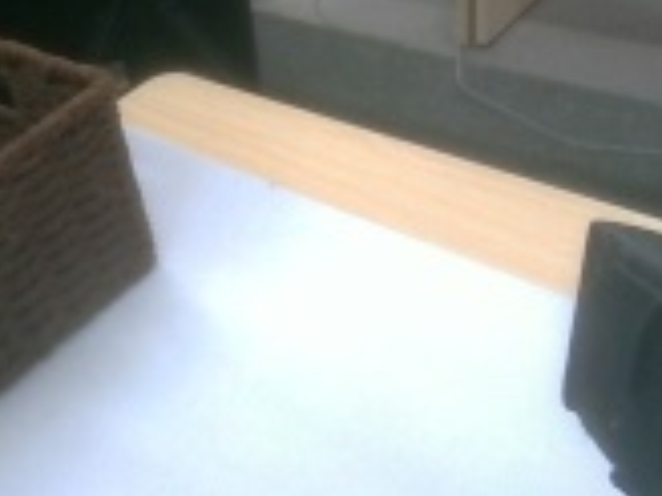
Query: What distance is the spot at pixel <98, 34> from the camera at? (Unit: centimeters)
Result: The depth is 158.8 centimeters.
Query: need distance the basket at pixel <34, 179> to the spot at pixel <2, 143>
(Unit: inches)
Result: Roughly 5.8 inches.
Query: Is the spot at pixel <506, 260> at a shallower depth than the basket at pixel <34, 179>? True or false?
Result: false
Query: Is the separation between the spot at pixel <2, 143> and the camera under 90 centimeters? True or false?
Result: true
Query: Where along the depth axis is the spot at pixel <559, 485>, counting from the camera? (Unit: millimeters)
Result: Roughly 373 millimeters.
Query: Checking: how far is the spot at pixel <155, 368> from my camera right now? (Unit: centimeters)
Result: About 43.3 centimeters.
